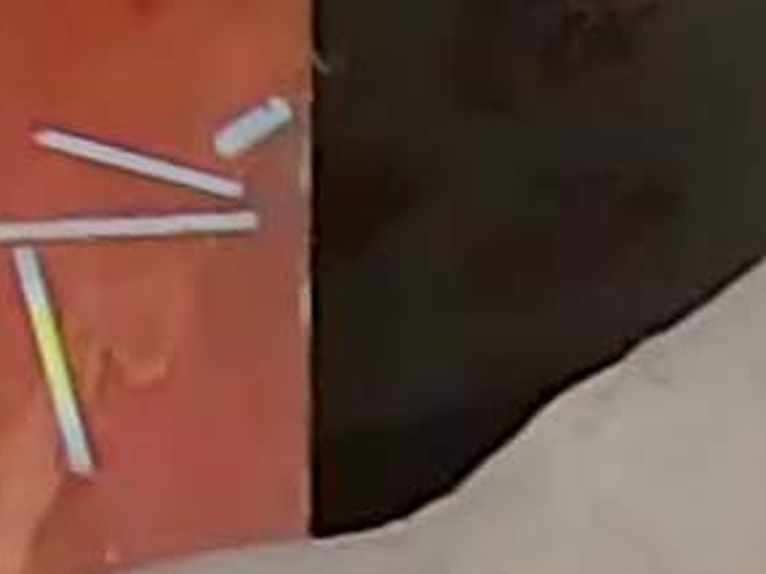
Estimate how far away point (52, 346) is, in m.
0.339
